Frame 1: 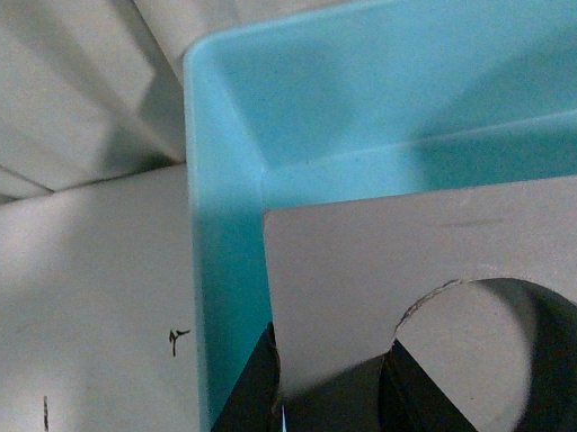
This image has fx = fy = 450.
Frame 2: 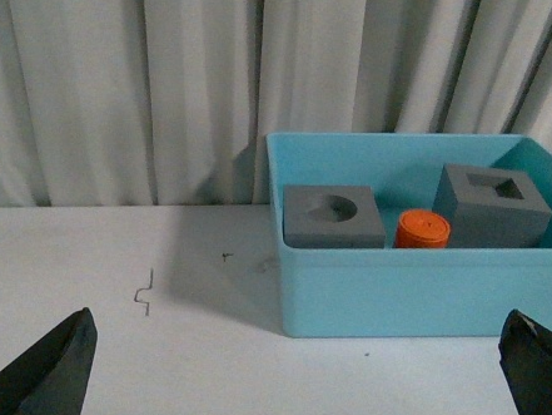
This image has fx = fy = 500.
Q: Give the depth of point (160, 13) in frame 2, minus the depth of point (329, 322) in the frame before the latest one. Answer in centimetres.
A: 40.5 cm
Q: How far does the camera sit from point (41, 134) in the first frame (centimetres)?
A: 23.2 cm
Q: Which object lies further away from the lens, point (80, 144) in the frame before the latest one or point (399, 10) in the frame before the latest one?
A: point (80, 144) in the frame before the latest one
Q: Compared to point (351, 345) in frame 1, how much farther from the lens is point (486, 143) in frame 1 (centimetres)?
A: 17.8 cm
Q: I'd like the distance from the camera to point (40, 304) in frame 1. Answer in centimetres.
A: 27.0 cm
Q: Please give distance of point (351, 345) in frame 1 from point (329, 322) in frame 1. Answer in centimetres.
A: 0.6 cm
